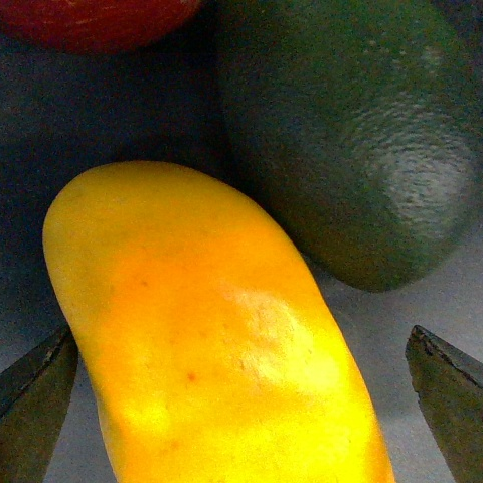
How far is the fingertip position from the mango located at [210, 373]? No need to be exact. 1 inch in a straight line.
